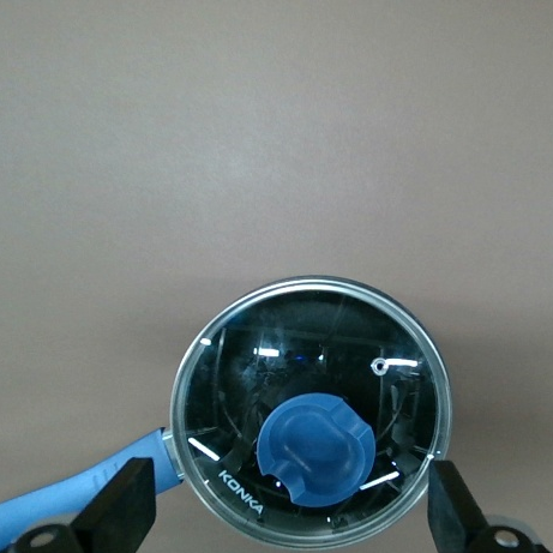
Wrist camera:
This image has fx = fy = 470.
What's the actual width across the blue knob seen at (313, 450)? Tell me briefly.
Side to side, the width of the blue knob seen at (313, 450) is about 6.1cm.
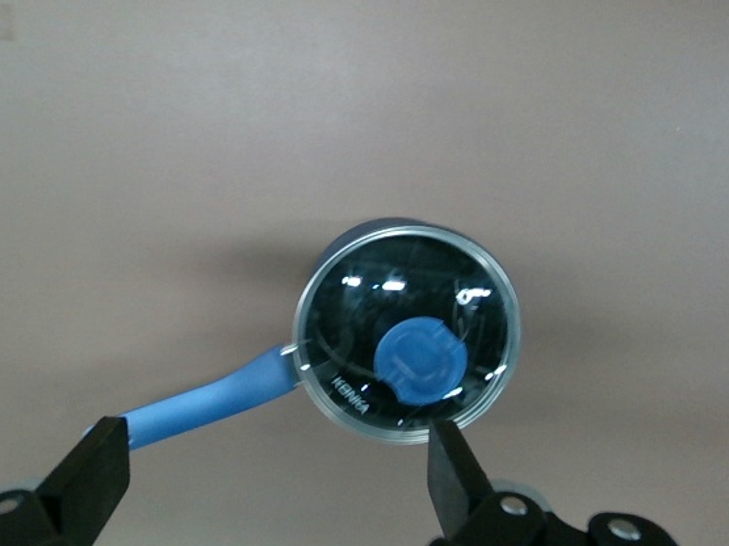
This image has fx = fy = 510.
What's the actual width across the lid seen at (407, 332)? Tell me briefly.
Side to side, the width of the lid seen at (407, 332) is about 17.4cm.
